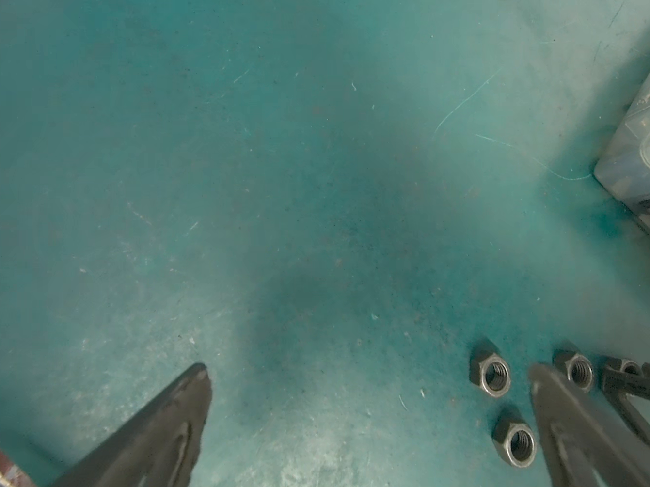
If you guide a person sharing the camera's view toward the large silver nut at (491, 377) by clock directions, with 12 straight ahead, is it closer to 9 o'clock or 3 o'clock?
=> 3 o'clock
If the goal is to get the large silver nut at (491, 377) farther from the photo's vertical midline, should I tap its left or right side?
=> left
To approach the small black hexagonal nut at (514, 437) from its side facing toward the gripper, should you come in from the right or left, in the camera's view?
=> left
